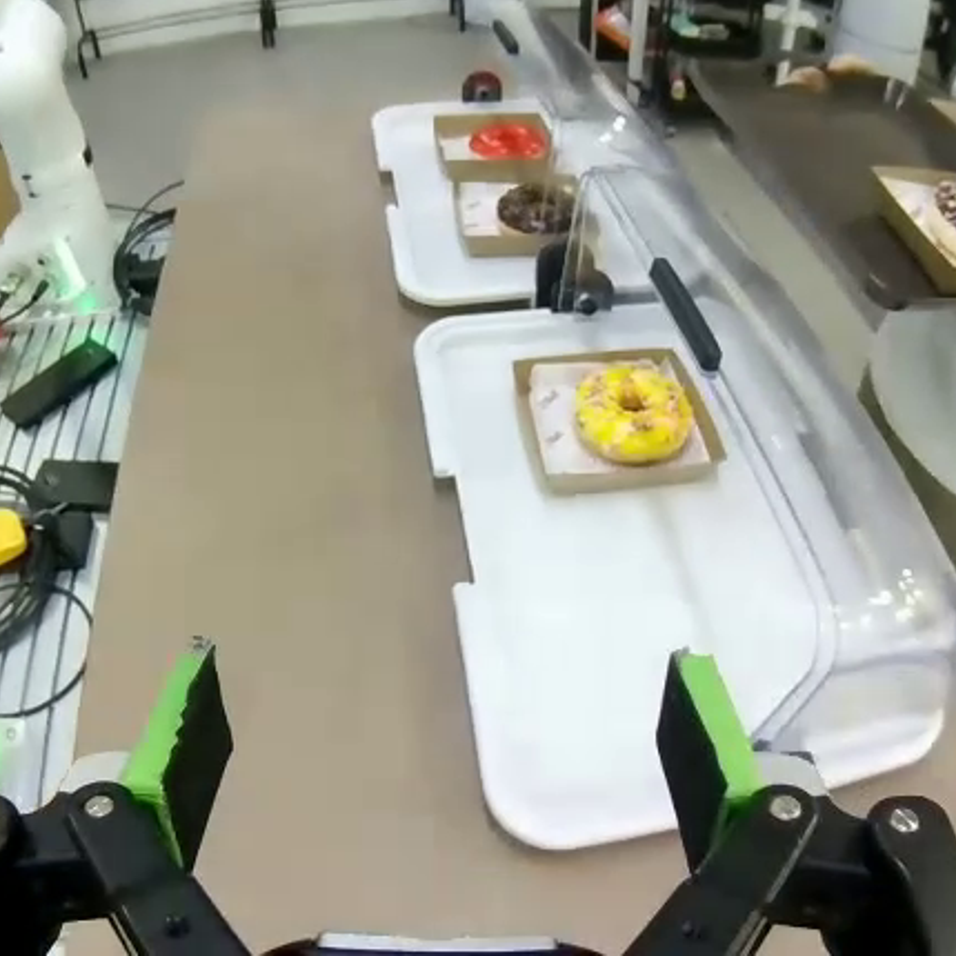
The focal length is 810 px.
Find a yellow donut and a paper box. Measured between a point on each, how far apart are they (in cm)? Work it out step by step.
Yellow donut: at (632, 410), depth ≈ 62.7 cm
Paper box: at (568, 465), depth ≈ 61.0 cm
Difference across the image ≈ 7.2 cm
Depth difference = 62.7 - 61.0 = 1.7 cm
Straight-line distance = √(difference across the image² + depth difference²) = √(7.2² + 1.7²) = 7.4 cm
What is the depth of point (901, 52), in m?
2.479
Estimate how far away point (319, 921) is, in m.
0.396
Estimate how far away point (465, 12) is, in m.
3.838
